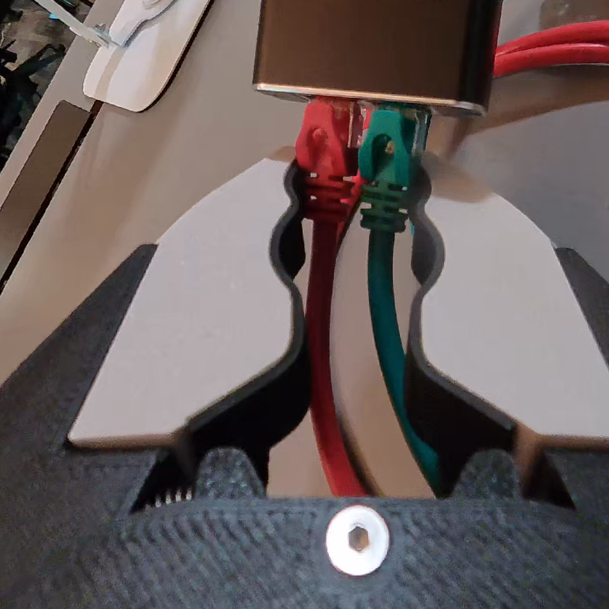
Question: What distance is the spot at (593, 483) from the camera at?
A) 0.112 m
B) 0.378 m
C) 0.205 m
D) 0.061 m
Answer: D

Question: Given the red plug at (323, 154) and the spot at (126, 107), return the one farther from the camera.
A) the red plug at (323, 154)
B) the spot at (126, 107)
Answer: B

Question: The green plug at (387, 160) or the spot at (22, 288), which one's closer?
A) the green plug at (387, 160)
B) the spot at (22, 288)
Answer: A

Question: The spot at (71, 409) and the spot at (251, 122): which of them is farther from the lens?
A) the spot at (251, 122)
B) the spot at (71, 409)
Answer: A

